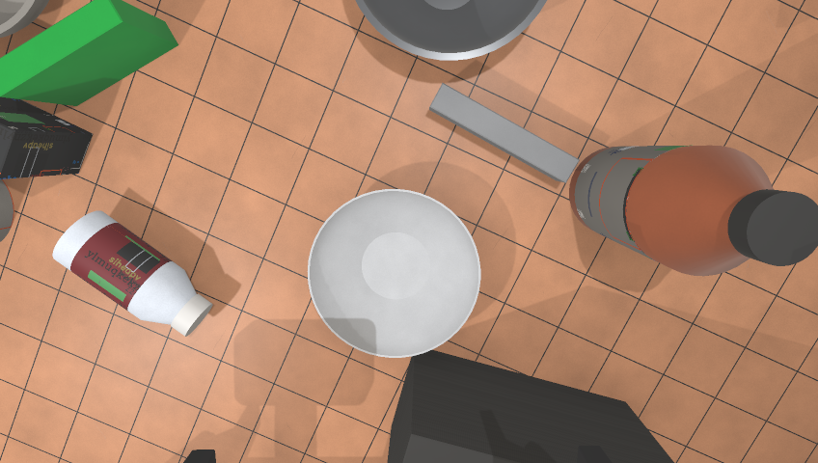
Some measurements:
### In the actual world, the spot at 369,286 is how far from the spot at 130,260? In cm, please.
17

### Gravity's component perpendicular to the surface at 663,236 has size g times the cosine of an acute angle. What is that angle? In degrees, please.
61

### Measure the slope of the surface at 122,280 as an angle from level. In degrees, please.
9

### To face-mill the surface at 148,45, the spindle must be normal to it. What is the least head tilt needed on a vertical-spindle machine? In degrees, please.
90

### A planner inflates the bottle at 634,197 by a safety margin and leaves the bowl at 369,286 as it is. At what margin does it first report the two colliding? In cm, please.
8

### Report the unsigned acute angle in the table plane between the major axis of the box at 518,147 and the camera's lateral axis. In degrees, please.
29

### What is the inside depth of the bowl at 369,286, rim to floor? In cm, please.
3

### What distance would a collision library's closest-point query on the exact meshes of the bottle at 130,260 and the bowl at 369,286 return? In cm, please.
8

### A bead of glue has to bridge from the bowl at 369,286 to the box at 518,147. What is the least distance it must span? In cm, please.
5

